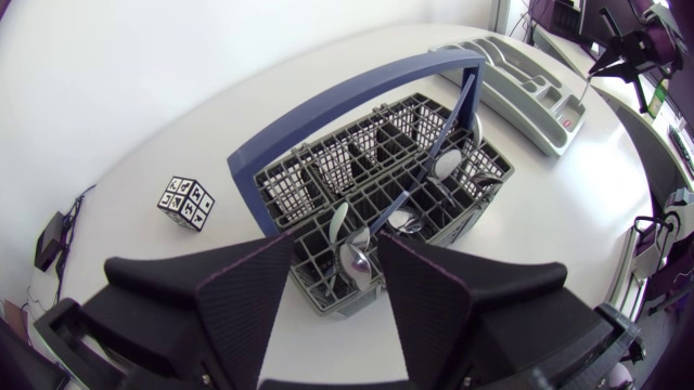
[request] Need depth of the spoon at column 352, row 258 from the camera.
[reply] It's roughly 14.8 centimeters from the lens.
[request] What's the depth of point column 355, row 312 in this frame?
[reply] 24.1 centimeters.
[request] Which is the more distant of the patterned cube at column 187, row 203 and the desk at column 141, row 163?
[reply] Probably the desk.
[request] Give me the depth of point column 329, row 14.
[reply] It's roughly 60.7 centimeters from the lens.
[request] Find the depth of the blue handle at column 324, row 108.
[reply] That's 12.4 centimeters.
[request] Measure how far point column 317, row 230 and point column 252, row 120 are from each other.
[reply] Looks like 37.5 centimeters.
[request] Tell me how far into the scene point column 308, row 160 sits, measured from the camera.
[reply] 24.2 centimeters or so.
